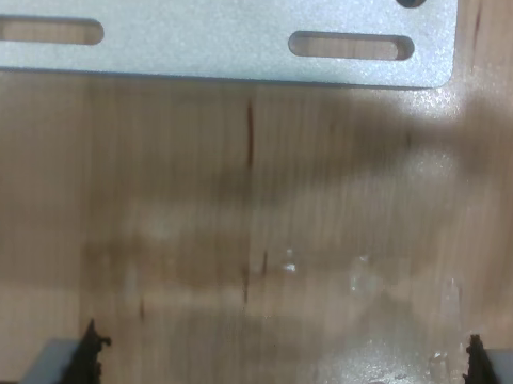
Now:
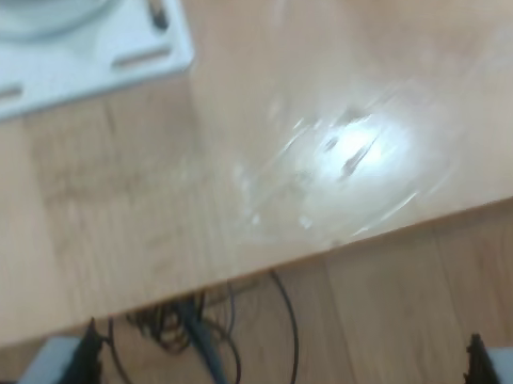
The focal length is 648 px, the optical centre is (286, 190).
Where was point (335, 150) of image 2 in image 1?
out of view
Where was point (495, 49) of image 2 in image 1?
out of view
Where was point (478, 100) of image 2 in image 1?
out of view
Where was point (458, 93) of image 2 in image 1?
out of view
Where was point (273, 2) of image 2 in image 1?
out of view
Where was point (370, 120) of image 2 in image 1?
out of view
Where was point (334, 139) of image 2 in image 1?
out of view
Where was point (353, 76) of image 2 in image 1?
out of view
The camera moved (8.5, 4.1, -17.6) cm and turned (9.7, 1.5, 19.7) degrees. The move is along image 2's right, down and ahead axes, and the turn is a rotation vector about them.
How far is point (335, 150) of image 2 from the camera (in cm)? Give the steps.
Same point in image 1: out of view, so can't triangulate
Depth by eye ≈ 35.3 cm
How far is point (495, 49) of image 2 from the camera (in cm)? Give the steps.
Same point in image 1: out of view, so can't triangulate
Depth by eye ≈ 35.8 cm
